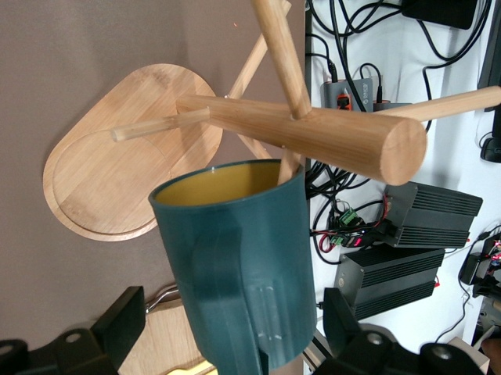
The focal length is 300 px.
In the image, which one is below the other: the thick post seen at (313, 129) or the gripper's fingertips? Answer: the gripper's fingertips
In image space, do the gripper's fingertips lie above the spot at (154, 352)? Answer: yes
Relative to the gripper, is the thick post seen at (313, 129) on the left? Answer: no
